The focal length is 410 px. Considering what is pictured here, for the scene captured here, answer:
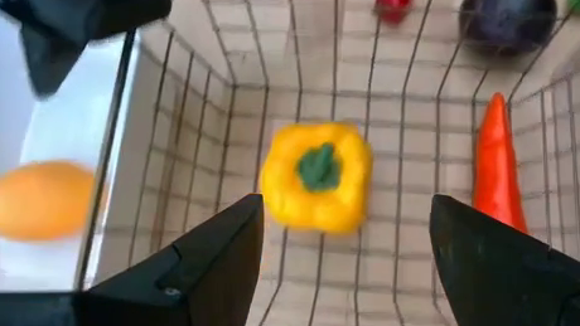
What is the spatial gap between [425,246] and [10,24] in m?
0.360

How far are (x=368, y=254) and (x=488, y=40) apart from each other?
187 millimetres

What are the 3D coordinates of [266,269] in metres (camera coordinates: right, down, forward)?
(-0.017, 0.081, 0.316)

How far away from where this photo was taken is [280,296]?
1.016 ft

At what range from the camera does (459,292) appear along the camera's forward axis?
8.8 cm

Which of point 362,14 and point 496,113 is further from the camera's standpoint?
point 362,14

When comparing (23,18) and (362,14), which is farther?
(362,14)

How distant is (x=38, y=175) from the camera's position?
30.5 cm

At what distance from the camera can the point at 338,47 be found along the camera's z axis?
348mm

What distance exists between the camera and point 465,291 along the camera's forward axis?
0.085 m

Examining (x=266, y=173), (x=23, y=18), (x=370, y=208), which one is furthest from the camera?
(x=370, y=208)

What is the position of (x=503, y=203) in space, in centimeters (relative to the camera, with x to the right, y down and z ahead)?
(14.7, 2.8, 27.2)

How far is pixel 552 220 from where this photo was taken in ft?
0.976

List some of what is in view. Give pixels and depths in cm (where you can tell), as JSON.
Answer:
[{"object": "wire basket", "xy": [412, 137]}, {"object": "yellow pepper", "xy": [315, 174], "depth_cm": 24.8}]

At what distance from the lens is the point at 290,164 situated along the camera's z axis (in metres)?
0.253

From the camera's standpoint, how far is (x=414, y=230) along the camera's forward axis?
12.11 inches

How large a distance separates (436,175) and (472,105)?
0.067 m

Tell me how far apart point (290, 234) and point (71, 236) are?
0.162 metres
